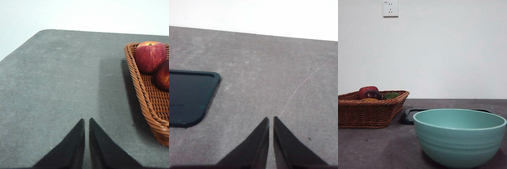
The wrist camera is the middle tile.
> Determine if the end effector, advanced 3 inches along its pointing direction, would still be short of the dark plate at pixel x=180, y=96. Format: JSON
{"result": true}
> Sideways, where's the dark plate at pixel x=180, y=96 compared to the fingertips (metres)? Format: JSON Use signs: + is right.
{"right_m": -0.172}
